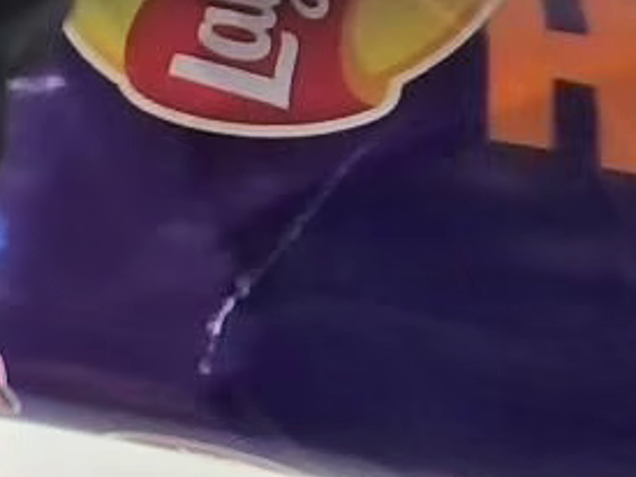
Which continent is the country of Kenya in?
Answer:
Kenya is in Africa.
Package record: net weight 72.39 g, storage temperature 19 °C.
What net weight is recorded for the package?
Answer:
72.39 g
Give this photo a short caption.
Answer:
Close-up of a purple Lay's bag
Please report the distance between the lens and the surface at (572, 464). (Unit: millimetres) A rough figure will do.
Answer:
83
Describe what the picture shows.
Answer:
It shows a close-up of a dark purple Lay's package with a red and yellow logo at the top, part of some large orange lettering at the right, and a white area below.
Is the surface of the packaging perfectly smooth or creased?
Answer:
It is creased, with a shiny fold line running diagonally across it.
